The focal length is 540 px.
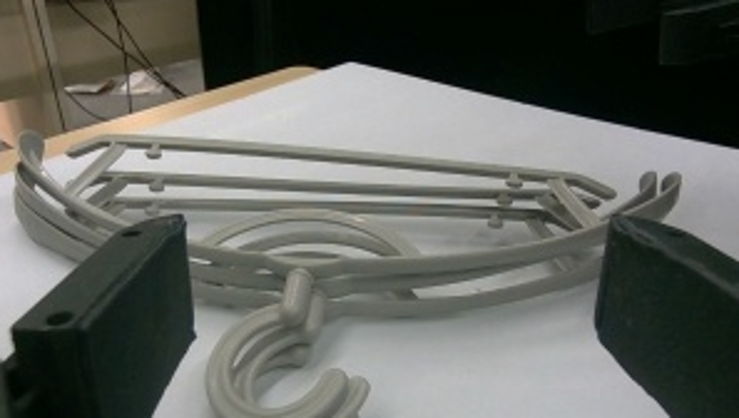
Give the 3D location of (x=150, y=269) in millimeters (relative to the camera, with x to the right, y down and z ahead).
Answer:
(-34, 10, 83)

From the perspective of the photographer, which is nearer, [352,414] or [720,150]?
[352,414]

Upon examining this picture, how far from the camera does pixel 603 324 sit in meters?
0.096

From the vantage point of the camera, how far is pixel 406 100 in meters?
0.597

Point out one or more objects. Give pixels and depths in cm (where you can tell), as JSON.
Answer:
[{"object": "hangers", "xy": [322, 190]}, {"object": "hooks", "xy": [232, 409], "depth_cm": 22.3}]

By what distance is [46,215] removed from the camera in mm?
318

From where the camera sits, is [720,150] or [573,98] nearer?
[720,150]

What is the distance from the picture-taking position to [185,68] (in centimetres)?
184.7

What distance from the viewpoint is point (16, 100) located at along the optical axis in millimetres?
1597

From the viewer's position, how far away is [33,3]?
4.380 feet

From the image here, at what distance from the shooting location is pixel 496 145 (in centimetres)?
50.6

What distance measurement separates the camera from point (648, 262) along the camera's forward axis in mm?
84

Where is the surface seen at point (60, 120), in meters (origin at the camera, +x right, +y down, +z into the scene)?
(-0.892, -0.256, 1.515)

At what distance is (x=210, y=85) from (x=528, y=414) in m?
1.433

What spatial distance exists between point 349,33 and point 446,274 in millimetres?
1040

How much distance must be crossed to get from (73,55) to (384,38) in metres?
0.926

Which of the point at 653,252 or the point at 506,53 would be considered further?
the point at 506,53

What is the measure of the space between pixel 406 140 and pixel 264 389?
30.7 cm
